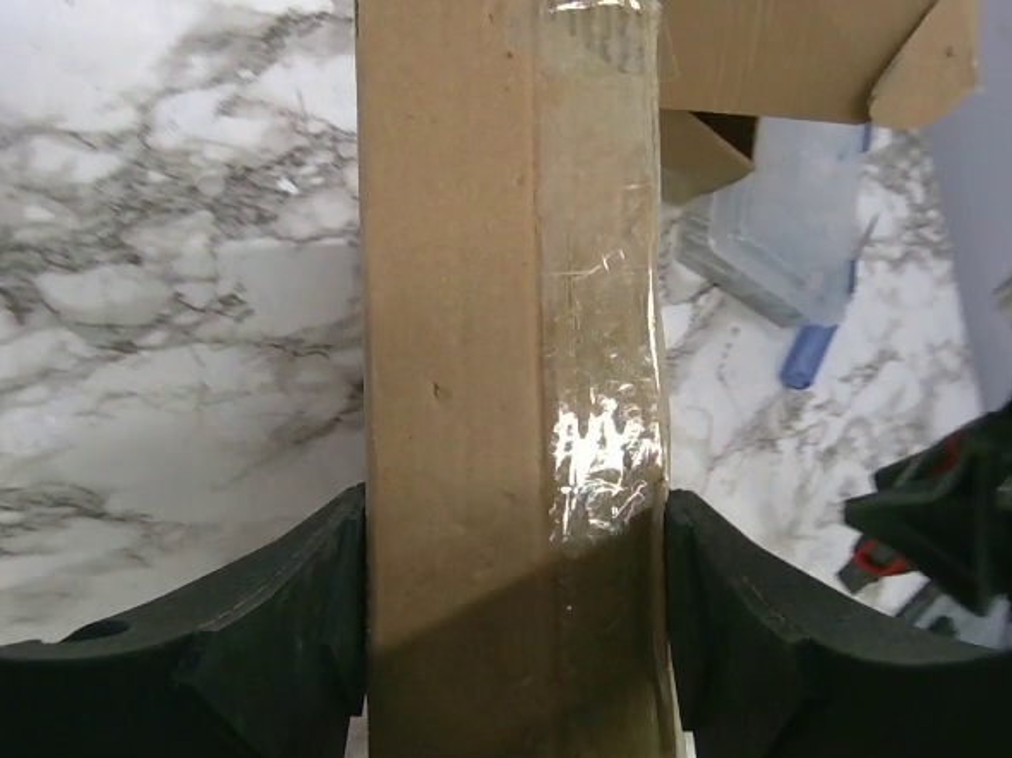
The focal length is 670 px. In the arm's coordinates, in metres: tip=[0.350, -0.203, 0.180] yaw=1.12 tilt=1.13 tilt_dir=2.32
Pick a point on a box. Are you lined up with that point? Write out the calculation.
Box: at (520, 702)
Going straight down, the gripper lands at: (524, 505)
Gap right in the image ≈ -0.011 m
Gap up in the image ≈ -0.037 m
Image right, in the arm's axes = (cos(yaw), sin(yaw)) = (cos(1.12), sin(1.12)) = (0.436, 0.900)
Image up, in the arm's axes = (-sin(yaw), cos(yaw)) = (-0.900, 0.436)
Move = gap right × image right + gap up × image up = -0.011 × (0.436, 0.900) + (-0.037) × (-0.900, 0.436) = (0.029, -0.026) m
Goal = tip + move = (0.350, -0.203) + (0.029, -0.026) = (0.379, -0.229) m
Length of the move = √(0.029² + (-0.026)²) = 0.039 m
Lined up (within 0.02 m)? 0.039 ≥ 0.02, so no
